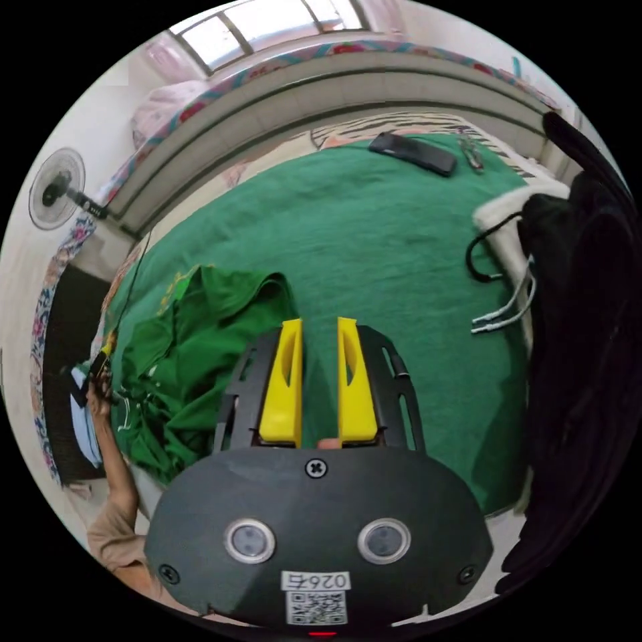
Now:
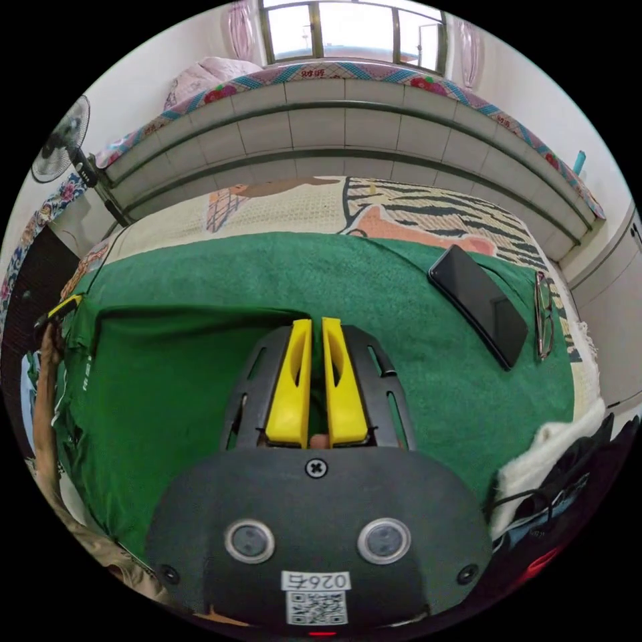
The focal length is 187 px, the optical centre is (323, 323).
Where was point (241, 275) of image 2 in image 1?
[270, 183]
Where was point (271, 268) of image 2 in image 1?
[287, 173]
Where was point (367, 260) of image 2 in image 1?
[336, 153]
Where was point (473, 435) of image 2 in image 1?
[433, 198]
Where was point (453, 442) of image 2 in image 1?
[419, 201]
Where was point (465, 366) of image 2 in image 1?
[408, 173]
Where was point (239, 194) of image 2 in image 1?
[245, 163]
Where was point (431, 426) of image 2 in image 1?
[398, 196]
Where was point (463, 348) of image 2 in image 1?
[404, 167]
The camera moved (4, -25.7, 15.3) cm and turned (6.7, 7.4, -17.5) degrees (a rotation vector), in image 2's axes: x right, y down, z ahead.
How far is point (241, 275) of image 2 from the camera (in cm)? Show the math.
Same point in image 1: (270, 183)
Lens distortion: too large to triangulate
Depth ≈ 24.2 cm
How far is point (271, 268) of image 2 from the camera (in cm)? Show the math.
Same point in image 1: (287, 173)
Lens distortion: too large to triangulate
Depth ≈ 24.2 cm
